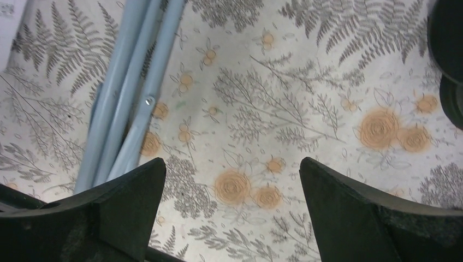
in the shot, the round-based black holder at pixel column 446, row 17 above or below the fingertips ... above
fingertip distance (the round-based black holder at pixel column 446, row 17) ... 24.8 cm
